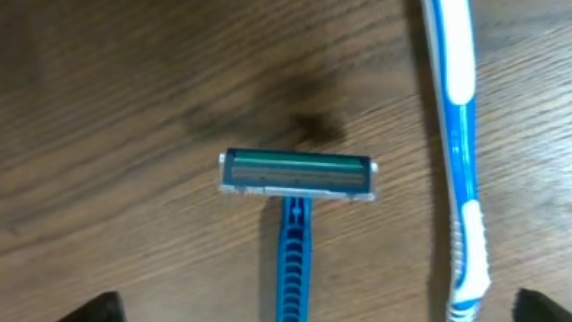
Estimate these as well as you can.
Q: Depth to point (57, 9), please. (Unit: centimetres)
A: That's 13.0 cm.
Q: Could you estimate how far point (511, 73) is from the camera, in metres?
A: 0.125 m.
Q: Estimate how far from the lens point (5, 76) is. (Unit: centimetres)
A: Around 14.1 cm.
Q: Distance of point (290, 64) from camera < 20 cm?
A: Yes.
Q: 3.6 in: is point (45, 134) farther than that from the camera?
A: Yes.
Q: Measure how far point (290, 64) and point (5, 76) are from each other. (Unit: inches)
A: Close to 3.3 in.
